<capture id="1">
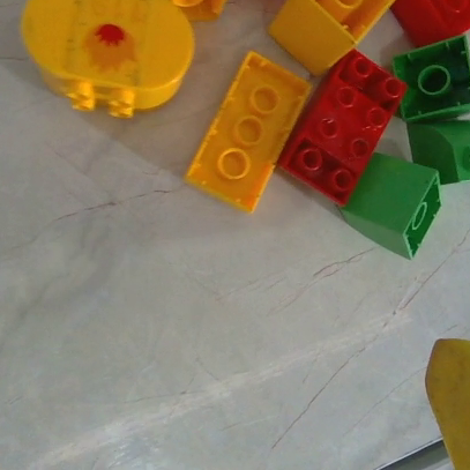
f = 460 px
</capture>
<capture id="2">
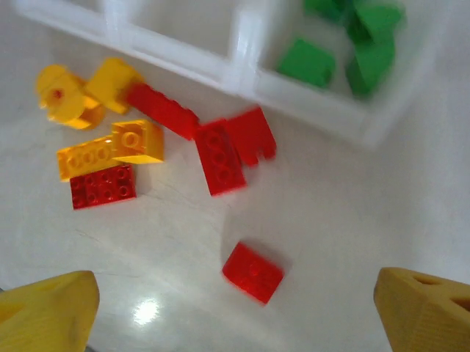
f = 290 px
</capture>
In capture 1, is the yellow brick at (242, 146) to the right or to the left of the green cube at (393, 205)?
left

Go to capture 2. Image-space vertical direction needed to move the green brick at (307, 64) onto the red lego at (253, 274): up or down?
down

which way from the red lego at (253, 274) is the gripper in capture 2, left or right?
left

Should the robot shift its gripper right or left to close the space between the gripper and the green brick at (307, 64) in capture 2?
right

